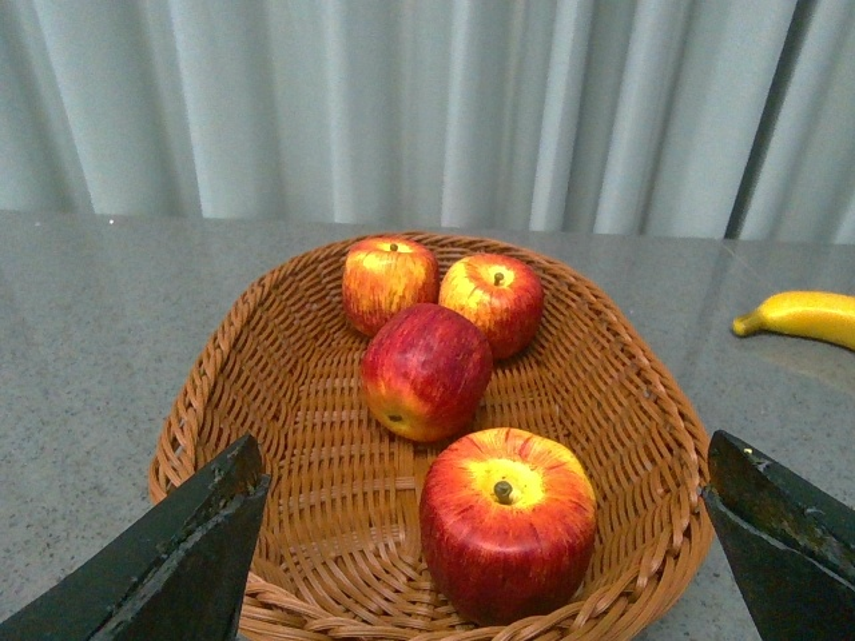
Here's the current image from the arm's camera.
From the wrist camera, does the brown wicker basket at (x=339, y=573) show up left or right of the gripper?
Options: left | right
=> left
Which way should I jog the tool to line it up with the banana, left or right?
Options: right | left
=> right
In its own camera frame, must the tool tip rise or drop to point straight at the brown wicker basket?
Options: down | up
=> down
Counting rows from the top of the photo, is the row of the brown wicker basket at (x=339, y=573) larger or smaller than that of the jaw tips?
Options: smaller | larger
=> larger
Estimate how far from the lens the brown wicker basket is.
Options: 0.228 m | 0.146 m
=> 0.228 m
